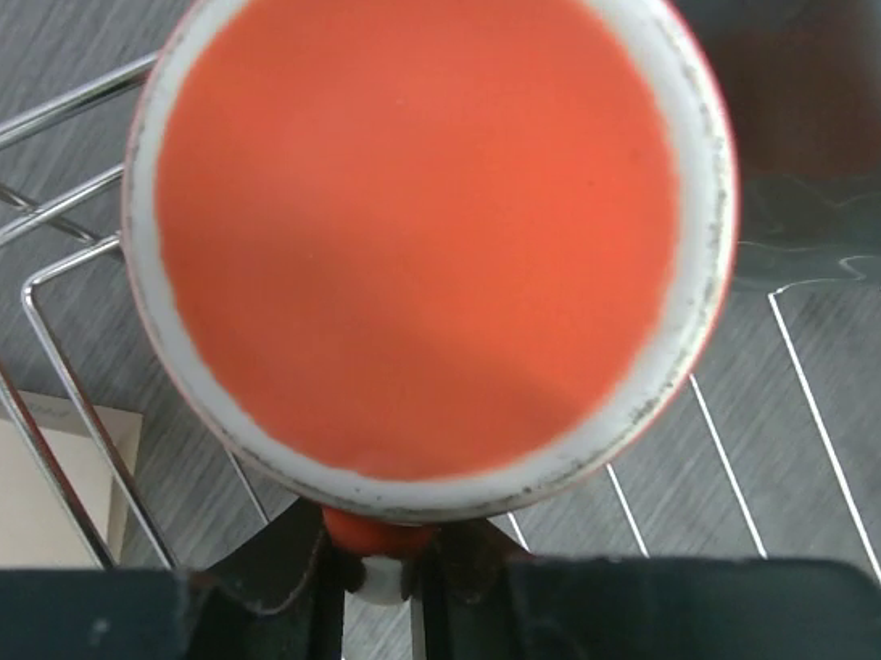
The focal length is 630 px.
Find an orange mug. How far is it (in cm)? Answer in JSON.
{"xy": [421, 219], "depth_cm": 8.2}
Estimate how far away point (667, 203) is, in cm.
7.9
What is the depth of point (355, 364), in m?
0.08
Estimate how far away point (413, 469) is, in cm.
8.1
